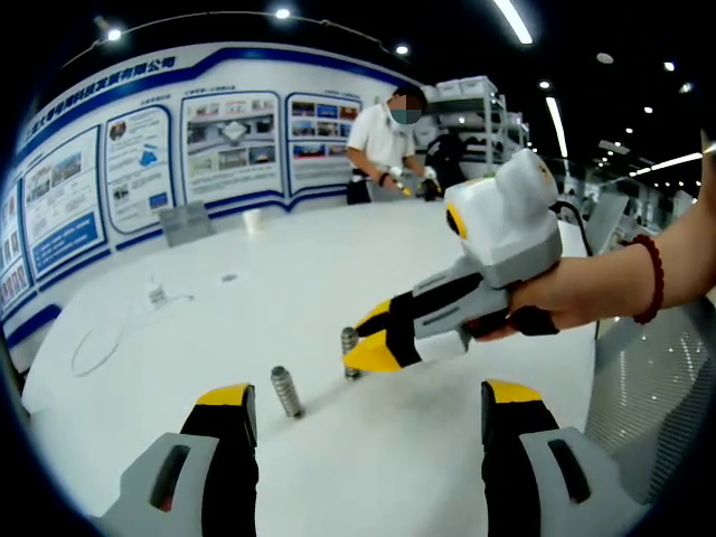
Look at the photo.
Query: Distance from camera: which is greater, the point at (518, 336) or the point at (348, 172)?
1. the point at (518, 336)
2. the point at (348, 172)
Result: 2.
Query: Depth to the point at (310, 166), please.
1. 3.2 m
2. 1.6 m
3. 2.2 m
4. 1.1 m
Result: 3.
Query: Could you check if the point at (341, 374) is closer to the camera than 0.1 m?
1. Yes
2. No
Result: 2.
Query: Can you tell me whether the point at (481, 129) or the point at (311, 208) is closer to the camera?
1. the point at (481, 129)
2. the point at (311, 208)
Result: 2.
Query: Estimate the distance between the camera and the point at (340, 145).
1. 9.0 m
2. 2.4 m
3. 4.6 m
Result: 2.
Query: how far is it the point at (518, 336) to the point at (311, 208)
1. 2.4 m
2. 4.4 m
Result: 1.
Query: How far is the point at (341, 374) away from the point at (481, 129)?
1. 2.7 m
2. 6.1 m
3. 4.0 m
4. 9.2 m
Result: 3.
